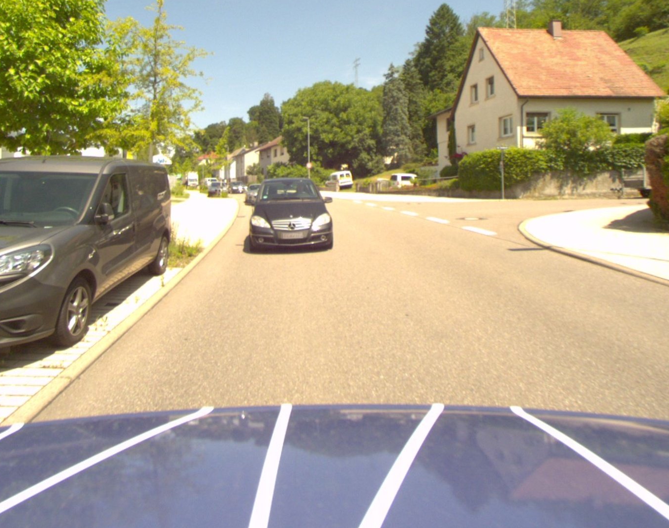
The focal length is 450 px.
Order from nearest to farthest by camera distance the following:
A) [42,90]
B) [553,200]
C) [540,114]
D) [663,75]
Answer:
1. [42,90]
2. [553,200]
3. [540,114]
4. [663,75]

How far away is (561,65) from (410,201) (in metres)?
13.0

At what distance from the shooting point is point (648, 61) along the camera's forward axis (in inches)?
1864

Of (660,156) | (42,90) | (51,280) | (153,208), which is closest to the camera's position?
(51,280)

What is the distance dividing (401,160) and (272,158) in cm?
2926

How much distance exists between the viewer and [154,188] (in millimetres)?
6555

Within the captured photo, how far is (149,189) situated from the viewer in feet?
20.4

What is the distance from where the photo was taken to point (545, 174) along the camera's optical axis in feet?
80.8

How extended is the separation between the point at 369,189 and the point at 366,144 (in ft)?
62.2

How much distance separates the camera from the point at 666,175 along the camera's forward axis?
10297 millimetres

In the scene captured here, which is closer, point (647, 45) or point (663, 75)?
point (663, 75)

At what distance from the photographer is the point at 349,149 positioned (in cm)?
5676

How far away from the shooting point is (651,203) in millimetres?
11303

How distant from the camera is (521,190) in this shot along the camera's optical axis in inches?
976

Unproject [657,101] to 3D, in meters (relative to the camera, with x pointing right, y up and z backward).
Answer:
(18.98, 9.76, -27.47)

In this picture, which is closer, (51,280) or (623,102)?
(51,280)

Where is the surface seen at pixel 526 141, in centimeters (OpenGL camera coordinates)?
(1099, 715, -2644)

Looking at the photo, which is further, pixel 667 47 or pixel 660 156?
pixel 667 47

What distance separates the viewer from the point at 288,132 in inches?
2195

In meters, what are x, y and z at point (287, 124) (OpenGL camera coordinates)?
(-6.22, 17.99, -55.59)

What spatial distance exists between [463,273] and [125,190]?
556cm

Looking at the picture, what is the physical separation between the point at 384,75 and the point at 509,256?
48.3 m

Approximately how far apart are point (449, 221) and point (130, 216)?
1226 centimetres
